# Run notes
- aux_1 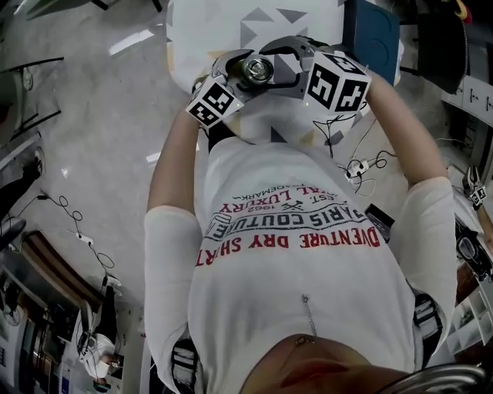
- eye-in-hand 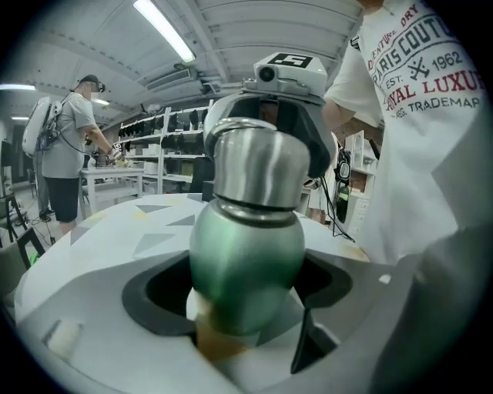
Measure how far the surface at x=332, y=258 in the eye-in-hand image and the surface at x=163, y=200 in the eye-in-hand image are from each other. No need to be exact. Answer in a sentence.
A straight line from the surface at x=332, y=258 in the eye-in-hand image to the surface at x=163, y=200 in the eye-in-hand image would be 0.4 m long.

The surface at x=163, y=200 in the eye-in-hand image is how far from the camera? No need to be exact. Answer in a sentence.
The camera is separated from the surface at x=163, y=200 in the eye-in-hand image by 0.3 m.

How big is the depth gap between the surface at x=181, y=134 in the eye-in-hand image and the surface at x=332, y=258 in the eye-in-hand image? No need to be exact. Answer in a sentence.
Along the optical axis, the surface at x=181, y=134 in the eye-in-hand image lies beyond the surface at x=332, y=258 in the eye-in-hand image by 1.7 m.

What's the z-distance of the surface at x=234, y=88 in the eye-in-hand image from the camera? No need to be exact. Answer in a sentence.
The estimated depth of the surface at x=234, y=88 in the eye-in-hand image from the camera is 1.9 m.

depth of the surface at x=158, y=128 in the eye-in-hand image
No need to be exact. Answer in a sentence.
The range from the camera to the surface at x=158, y=128 in the eye-in-hand image is 2.0 m.

